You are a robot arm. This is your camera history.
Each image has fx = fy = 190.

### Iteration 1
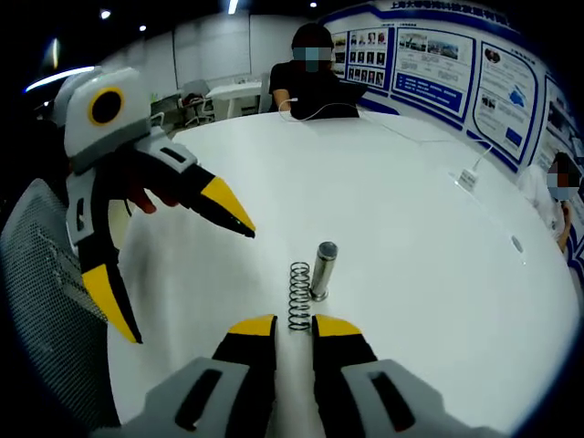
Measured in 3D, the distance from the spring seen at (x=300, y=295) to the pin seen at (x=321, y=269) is 5 centimetres.

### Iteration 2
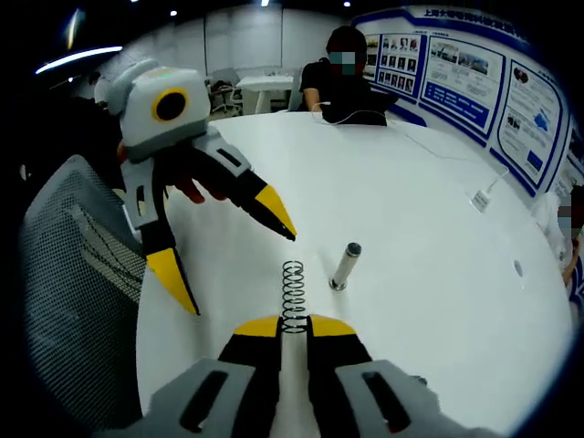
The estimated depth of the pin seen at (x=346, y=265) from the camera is 14 centimetres.

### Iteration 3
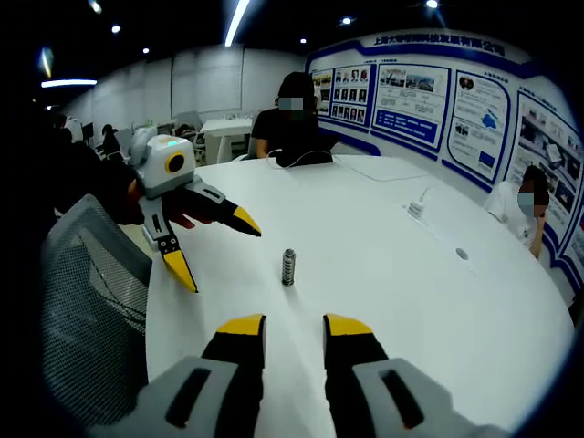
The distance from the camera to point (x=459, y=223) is 43 centimetres.
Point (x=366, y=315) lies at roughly 22 centimetres from the camera.
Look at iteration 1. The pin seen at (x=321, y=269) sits 11 centimetres from the camera.
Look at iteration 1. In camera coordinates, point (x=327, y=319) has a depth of 10 centimetres.
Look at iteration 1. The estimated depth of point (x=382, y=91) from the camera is 206 centimetres.
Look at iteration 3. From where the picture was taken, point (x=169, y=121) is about 304 centimetres away.
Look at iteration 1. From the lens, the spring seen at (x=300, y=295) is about 14 centimetres away.
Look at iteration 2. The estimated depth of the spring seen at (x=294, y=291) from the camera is 17 centimetres.
